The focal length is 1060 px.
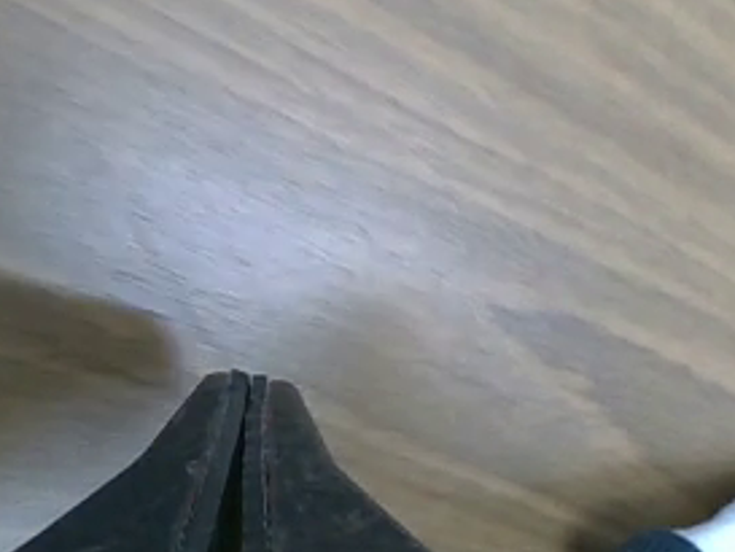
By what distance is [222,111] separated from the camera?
0.16 metres

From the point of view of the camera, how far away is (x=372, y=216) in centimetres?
17.6

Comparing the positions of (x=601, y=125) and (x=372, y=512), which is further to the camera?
(x=601, y=125)

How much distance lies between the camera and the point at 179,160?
0.16m

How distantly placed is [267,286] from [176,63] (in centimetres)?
3.8

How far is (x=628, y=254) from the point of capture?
0.21 metres

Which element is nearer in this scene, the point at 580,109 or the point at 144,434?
the point at 144,434

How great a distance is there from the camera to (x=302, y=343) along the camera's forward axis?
0.17 meters

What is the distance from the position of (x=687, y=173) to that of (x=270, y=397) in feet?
0.37

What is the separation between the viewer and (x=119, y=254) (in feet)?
0.51

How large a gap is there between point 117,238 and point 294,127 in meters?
0.03

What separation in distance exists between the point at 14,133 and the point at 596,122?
0.11 m

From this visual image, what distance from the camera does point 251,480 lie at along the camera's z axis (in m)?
0.10

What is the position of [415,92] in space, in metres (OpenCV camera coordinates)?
(0.008, -0.030, 0.176)

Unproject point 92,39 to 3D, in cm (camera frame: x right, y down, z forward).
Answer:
(-3.9, -3.3, 14.6)

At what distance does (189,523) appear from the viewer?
0.294 ft

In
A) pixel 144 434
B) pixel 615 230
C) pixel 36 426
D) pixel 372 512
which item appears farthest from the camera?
pixel 615 230

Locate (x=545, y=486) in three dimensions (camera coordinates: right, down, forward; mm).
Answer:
(34, 41, 209)

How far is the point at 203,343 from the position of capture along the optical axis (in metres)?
0.16

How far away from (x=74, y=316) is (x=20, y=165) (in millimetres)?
24

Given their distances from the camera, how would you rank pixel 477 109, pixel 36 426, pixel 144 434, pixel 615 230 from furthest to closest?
1. pixel 615 230
2. pixel 477 109
3. pixel 36 426
4. pixel 144 434

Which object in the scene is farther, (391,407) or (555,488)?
(555,488)

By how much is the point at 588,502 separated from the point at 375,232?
7.9 cm
